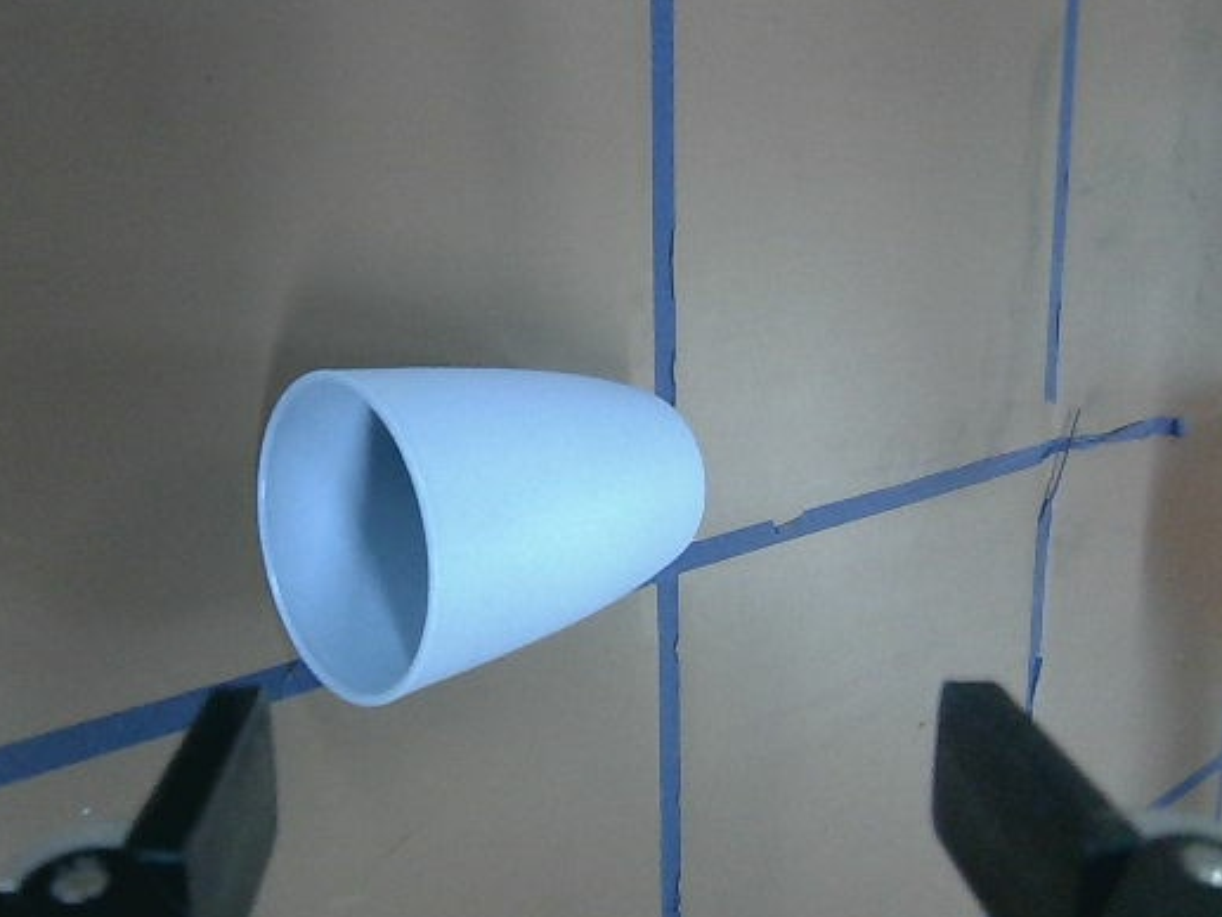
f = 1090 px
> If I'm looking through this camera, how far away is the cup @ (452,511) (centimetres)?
23.0
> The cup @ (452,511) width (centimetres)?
7.0
